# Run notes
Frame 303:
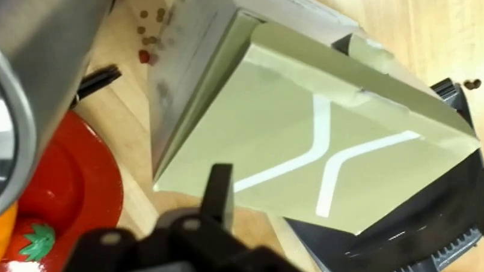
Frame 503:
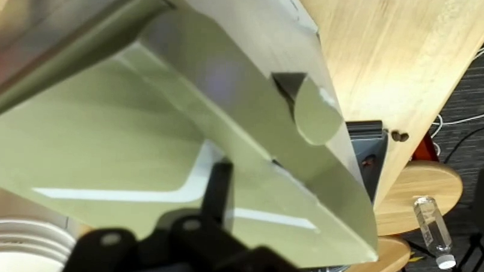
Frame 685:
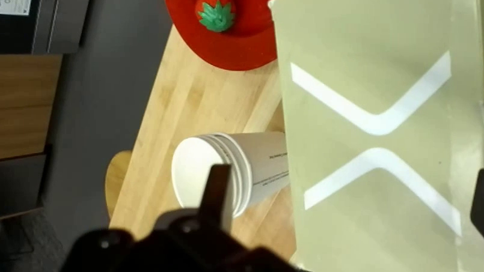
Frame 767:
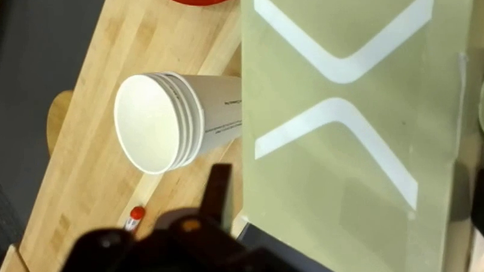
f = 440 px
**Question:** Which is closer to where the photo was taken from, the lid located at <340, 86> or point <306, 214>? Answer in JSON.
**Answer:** {"result": "lid located at <340, 86>"}

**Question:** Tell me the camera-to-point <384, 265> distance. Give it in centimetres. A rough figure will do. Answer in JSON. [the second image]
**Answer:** {"result_cm": 139}

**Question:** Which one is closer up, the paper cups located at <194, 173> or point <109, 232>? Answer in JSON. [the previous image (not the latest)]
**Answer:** {"result": "point <109, 232>"}

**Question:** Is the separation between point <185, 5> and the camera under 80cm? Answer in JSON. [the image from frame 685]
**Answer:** {"result": true}

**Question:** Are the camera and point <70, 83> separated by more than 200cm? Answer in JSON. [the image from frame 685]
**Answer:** {"result": true}

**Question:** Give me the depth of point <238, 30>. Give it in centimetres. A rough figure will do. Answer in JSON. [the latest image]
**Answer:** {"result_cm": 42}

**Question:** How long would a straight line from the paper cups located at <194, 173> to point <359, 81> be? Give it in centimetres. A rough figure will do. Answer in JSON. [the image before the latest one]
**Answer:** {"result_cm": 22}

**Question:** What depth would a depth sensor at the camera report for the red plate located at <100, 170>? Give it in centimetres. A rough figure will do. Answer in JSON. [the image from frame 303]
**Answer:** {"result_cm": 41}

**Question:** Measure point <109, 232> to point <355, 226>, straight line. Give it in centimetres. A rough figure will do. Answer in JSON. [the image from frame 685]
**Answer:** {"result_cm": 14}

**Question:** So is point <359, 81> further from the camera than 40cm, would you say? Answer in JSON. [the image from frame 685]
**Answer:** {"result": false}

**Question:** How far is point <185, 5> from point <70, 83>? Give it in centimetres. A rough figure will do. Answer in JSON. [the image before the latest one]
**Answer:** {"result_cm": 275}

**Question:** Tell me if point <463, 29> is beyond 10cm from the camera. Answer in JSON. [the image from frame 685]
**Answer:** {"result": true}

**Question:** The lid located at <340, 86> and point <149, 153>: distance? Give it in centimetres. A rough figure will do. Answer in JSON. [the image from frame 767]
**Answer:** {"result_cm": 22}

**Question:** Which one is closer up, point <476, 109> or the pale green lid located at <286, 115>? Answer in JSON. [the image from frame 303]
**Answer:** {"result": "pale green lid located at <286, 115>"}

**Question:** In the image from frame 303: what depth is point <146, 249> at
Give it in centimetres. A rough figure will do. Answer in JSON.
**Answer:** {"result_cm": 11}

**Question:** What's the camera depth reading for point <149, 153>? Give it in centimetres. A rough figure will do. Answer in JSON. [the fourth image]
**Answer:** {"result_cm": 36}

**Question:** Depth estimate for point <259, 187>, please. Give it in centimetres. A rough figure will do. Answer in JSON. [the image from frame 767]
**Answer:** {"result_cm": 22}

